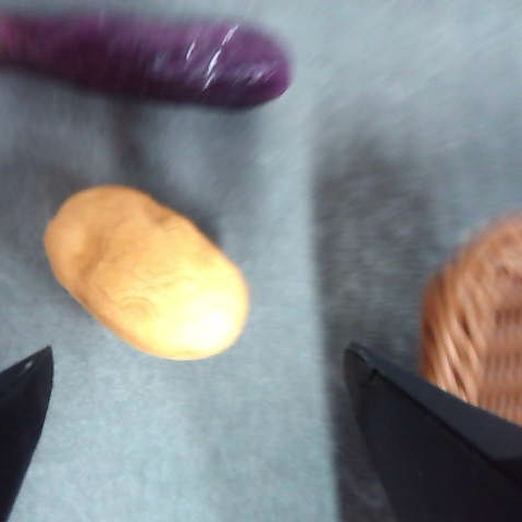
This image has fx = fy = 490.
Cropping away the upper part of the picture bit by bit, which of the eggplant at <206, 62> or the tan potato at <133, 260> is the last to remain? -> The tan potato.
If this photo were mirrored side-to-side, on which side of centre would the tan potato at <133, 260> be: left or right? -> Right.
